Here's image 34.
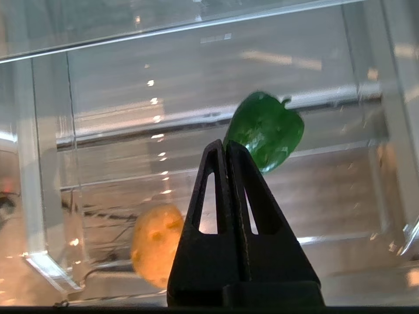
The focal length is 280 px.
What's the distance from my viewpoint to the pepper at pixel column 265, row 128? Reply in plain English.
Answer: The pepper at pixel column 265, row 128 has a depth from the camera of 27.4 centimeters.
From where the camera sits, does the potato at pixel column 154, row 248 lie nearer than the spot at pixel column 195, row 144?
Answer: yes
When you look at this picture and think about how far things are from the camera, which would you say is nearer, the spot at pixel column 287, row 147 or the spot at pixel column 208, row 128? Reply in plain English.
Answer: Measured from the camera, the closer of the spot at pixel column 287, row 147 and the spot at pixel column 208, row 128 is the spot at pixel column 287, row 147.
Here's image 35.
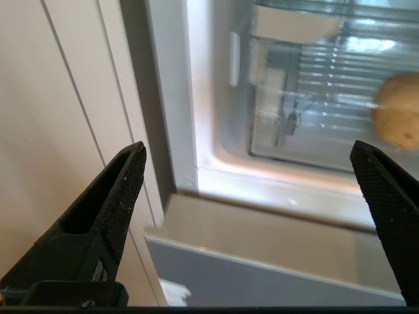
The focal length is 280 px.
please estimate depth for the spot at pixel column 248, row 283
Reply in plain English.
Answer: The estimated depth of the spot at pixel column 248, row 283 from the camera is 35.0 centimeters.
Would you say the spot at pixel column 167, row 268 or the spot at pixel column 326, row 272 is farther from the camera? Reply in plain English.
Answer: When the spot at pixel column 167, row 268 and the spot at pixel column 326, row 272 are compared by camera distance, the farther is the spot at pixel column 167, row 268.
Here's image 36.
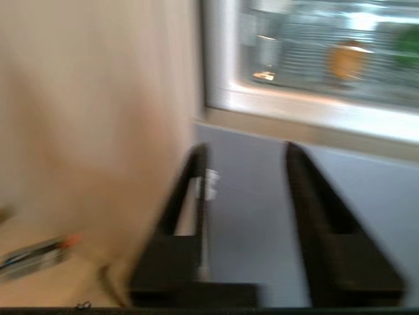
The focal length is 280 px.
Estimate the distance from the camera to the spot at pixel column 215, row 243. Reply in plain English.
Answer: The camera is separated from the spot at pixel column 215, row 243 by 76.2 centimeters.
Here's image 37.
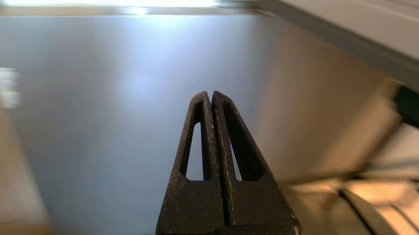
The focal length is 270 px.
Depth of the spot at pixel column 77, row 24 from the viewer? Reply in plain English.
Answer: The distance between the lens and the spot at pixel column 77, row 24 is 51.2 centimeters.
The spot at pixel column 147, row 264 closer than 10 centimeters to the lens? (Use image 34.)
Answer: no
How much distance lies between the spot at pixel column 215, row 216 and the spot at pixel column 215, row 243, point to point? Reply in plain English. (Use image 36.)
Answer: The segment joining the spot at pixel column 215, row 216 and the spot at pixel column 215, row 243 has a length of 11.1 centimeters.
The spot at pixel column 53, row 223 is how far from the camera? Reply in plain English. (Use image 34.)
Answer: Along the camera's viewing axis, the spot at pixel column 53, row 223 is 32.2 centimeters out.
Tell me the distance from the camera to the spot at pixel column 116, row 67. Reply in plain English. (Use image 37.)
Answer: The range from the camera to the spot at pixel column 116, row 67 is 59.4 centimeters.
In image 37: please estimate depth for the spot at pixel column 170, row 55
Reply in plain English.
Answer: The range from the camera to the spot at pixel column 170, row 55 is 62.8 centimeters.
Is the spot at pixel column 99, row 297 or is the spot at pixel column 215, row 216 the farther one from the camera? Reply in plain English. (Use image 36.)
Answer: In terms of distance to the camera, between the spot at pixel column 99, row 297 and the spot at pixel column 215, row 216 the larger belongs to the spot at pixel column 99, row 297.
